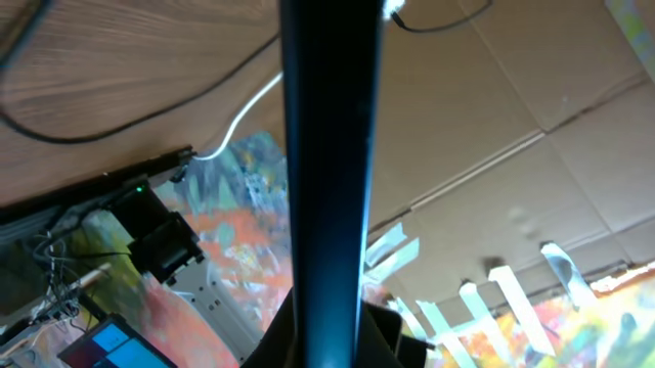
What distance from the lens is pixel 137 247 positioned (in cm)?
44.5

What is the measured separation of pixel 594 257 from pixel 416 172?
0.469 metres

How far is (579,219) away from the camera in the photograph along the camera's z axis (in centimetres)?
78.8

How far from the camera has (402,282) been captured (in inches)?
40.60

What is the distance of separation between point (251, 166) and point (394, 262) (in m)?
0.528

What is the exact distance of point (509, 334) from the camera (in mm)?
965

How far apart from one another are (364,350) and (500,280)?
1.017m

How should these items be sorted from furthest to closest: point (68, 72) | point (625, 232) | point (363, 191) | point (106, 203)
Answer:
point (625, 232) > point (106, 203) > point (68, 72) > point (363, 191)

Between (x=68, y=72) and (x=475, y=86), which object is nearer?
(x=68, y=72)

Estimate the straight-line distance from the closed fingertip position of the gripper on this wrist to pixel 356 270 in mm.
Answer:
44

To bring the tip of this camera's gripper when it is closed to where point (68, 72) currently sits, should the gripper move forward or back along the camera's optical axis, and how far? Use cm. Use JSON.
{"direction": "forward", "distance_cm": 14.2}

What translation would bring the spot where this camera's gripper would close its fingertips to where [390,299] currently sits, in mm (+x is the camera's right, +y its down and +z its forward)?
(199, 334, 971)

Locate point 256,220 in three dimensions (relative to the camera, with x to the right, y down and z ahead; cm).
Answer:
(-23.4, 11.5, 107.6)

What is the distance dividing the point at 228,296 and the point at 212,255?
0.761 metres

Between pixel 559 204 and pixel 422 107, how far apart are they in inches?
15.97

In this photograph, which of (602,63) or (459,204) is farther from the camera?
(459,204)

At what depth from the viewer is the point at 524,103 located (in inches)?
30.01

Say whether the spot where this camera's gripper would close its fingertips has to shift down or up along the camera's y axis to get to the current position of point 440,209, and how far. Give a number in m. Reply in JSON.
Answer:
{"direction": "down", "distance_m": 0.033}

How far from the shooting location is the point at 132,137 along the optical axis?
1.335 ft

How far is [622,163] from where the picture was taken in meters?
0.717

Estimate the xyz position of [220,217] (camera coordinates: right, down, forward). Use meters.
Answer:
(-0.362, 0.109, 1.114)

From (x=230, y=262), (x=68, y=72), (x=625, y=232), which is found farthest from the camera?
(x=230, y=262)

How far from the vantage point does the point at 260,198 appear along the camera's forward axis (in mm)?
1048

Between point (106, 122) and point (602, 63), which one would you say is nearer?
point (106, 122)

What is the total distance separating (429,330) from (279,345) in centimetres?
114.5

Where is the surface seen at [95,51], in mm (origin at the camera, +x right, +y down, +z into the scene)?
(-168, -96, 237)

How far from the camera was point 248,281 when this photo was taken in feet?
3.811
